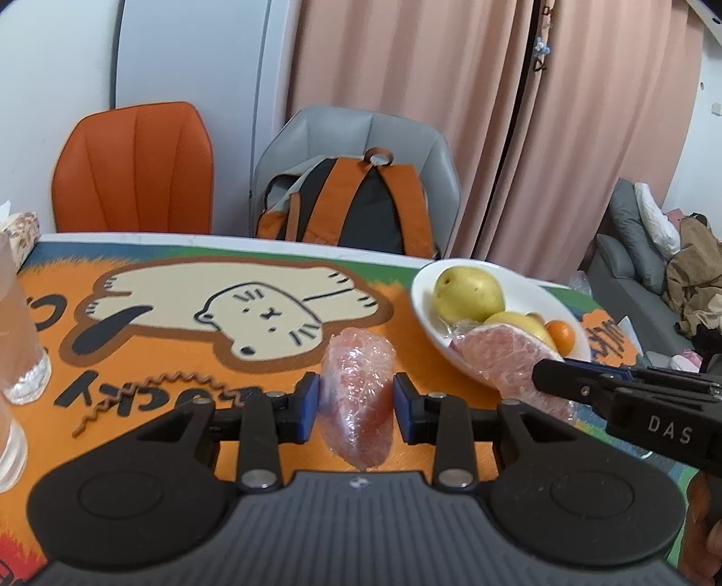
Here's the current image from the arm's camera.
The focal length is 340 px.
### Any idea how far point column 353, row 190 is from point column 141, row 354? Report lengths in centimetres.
52.6 cm

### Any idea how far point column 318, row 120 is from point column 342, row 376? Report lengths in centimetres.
74.2 cm

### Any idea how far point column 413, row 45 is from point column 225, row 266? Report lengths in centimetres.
127.1 cm

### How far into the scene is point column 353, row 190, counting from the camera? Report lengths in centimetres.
65.7 cm

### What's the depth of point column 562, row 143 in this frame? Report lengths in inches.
51.1 in

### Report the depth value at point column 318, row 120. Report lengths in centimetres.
71.8 cm

